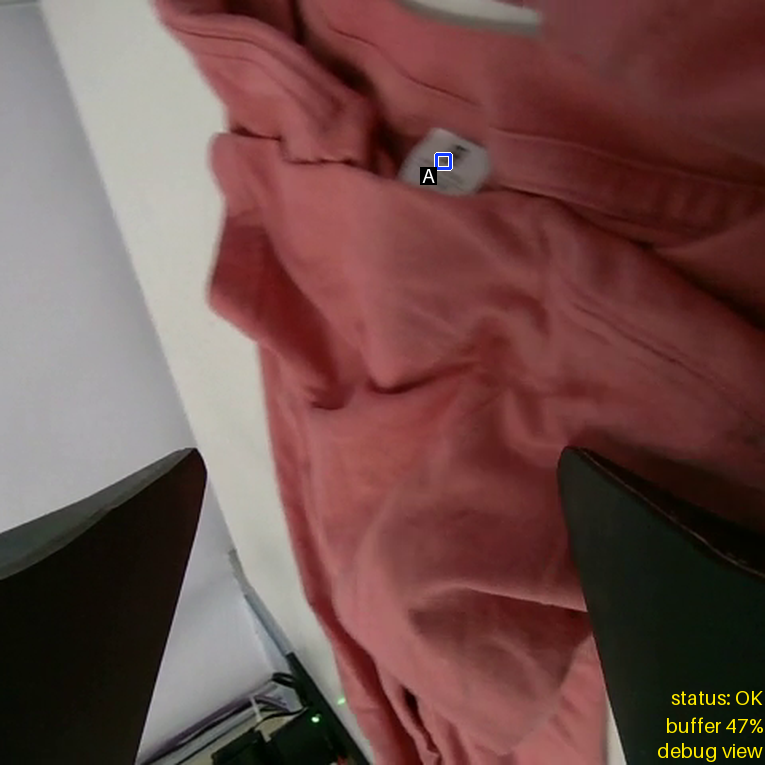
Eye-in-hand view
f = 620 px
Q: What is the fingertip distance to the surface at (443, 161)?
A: Approximately 84 millimeters.
